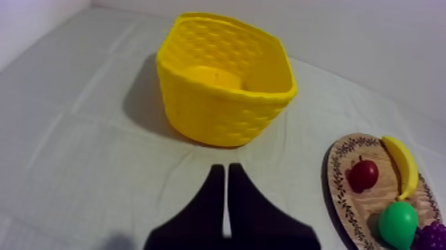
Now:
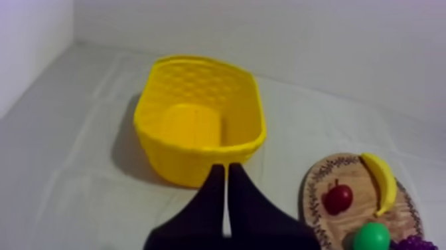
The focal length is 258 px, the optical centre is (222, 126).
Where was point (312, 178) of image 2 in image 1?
[336, 152]
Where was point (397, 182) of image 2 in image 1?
[417, 170]
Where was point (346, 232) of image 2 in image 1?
[370, 212]
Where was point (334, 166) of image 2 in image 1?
[356, 145]
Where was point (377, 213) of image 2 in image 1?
[399, 197]
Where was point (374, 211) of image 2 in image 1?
[396, 195]
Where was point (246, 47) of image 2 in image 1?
[269, 23]
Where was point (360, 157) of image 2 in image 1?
[380, 141]
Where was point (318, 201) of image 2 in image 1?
[343, 176]
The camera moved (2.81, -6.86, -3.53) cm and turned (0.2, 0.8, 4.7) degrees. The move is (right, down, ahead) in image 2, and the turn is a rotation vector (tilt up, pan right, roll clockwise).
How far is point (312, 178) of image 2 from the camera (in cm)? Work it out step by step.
In image 1: (336, 152)
Lens distortion: too large to triangulate
Depth by eye ≈ 47.3 cm
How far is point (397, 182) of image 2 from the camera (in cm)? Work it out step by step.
In image 1: (417, 170)
Lens distortion: too large to triangulate
Depth by eye ≈ 51.7 cm
